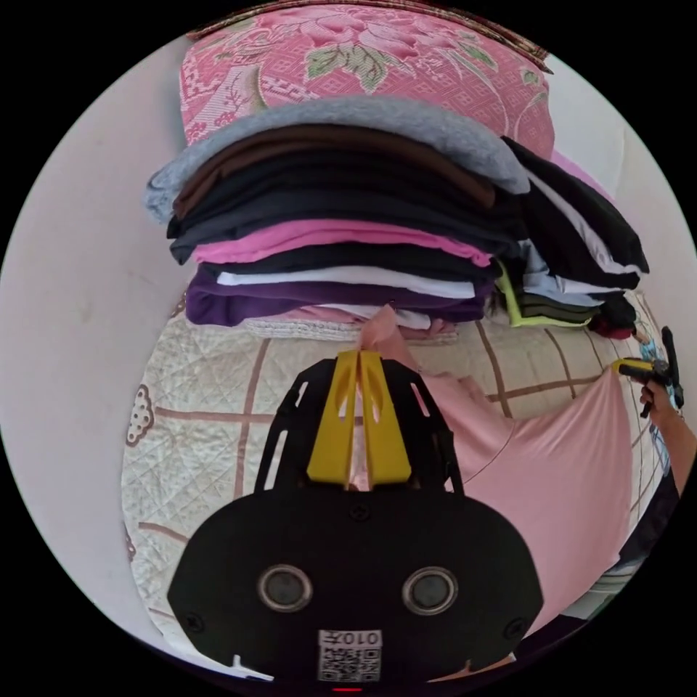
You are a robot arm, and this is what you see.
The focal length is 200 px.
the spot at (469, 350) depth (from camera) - 12.3 inches
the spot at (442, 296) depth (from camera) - 8.7 inches
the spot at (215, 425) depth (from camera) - 10.3 inches
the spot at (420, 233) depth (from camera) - 6.0 inches
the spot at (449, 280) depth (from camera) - 7.8 inches
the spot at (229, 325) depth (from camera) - 8.9 inches
